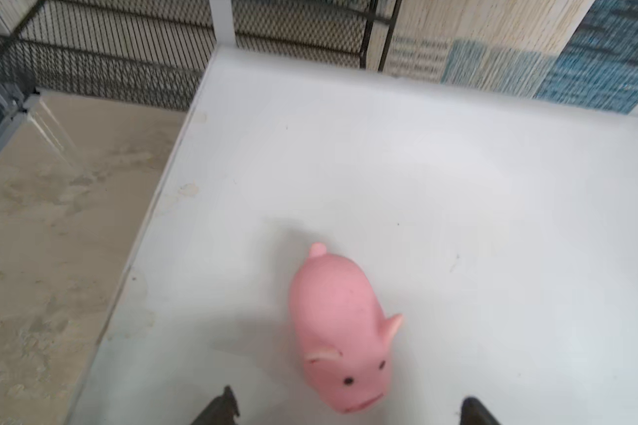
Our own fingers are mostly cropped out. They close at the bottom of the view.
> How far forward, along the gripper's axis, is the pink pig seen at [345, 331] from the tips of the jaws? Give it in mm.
About 15 mm.
